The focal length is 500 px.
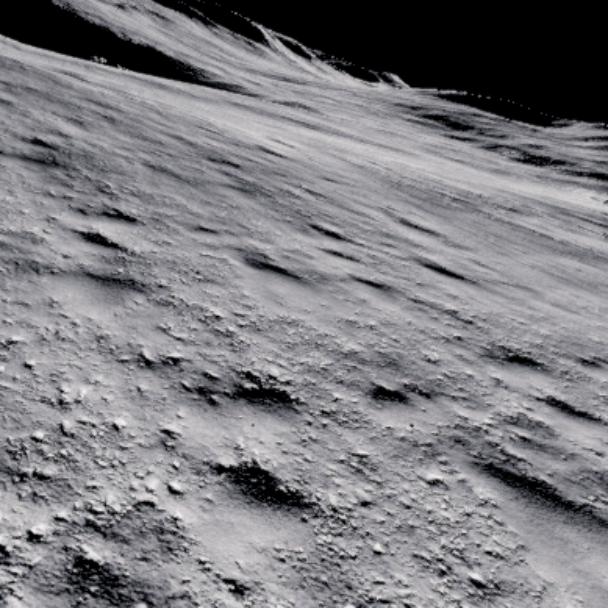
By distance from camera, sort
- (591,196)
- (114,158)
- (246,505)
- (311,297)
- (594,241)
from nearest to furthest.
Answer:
(246,505), (311,297), (114,158), (594,241), (591,196)

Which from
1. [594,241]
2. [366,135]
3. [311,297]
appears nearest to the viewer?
[311,297]

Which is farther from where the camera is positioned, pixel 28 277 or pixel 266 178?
pixel 266 178

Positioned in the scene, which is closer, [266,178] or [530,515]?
[530,515]

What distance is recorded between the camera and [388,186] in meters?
16.8

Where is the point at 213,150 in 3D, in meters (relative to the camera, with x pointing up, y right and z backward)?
(4.07, -2.46, -13.04)

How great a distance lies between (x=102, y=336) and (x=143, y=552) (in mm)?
2140

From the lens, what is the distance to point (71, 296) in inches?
182

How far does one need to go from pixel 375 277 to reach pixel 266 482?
5.28 meters

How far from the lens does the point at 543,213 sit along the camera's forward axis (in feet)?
74.6

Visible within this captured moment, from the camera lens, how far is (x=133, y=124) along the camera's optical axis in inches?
500

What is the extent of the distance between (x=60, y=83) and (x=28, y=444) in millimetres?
15113

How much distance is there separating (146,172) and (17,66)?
33.0 feet

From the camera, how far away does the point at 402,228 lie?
1203 cm

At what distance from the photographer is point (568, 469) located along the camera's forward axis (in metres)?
4.82

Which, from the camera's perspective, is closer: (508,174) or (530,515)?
(530,515)

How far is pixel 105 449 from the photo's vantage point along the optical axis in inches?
123

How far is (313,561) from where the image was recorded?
2943mm

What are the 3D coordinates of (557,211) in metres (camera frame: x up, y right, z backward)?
(4.22, 11.30, -24.67)

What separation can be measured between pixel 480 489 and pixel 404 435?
2.26 feet

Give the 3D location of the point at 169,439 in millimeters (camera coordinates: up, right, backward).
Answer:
(-952, -955, -3408)

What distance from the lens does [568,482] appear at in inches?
182

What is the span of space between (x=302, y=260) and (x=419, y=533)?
498cm
